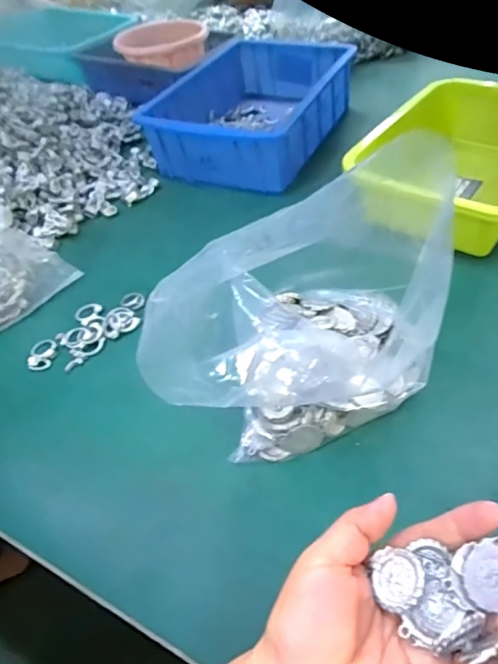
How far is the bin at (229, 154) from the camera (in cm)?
68.1
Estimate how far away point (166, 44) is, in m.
0.741
